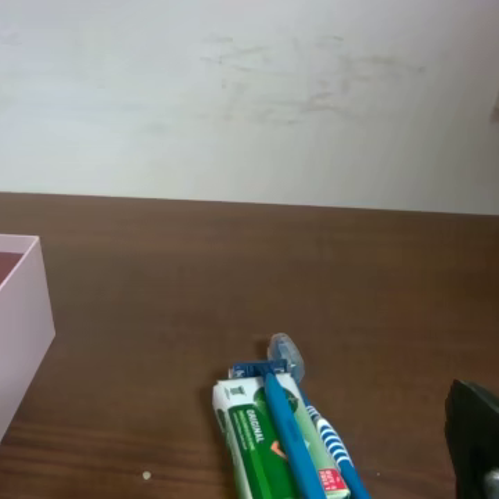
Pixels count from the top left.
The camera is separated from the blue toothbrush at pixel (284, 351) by 33 centimeters.
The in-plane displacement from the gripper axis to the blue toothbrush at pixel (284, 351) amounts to 6 centimeters right and 13 centimeters down.
